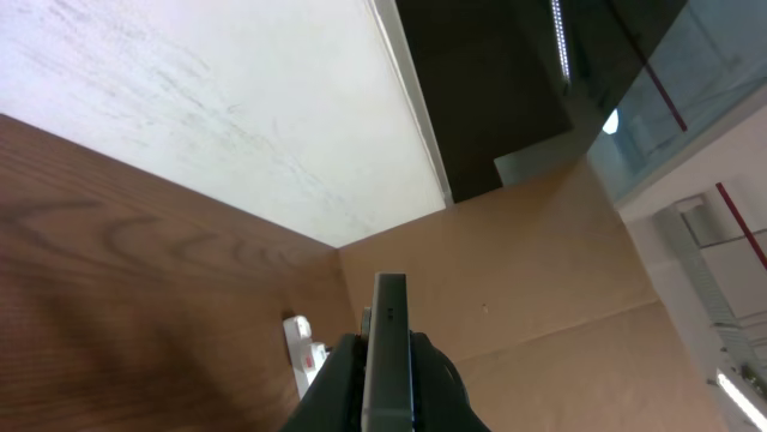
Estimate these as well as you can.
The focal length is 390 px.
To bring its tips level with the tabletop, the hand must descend 33 centimeters.
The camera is 36 centimeters above the tabletop.
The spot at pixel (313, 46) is 29 centimeters above the tabletop.
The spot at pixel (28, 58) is 8 centimeters above the tabletop.
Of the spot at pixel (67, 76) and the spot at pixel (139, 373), the spot at pixel (139, 373) is lower.
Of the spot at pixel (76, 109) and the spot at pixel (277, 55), the spot at pixel (277, 55) is higher.
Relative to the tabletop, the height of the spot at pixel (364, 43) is 34 centimeters.
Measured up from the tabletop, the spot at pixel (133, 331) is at 0 centimeters.
